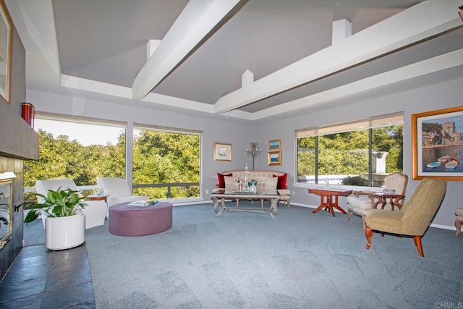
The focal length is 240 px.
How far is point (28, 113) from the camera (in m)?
2.773
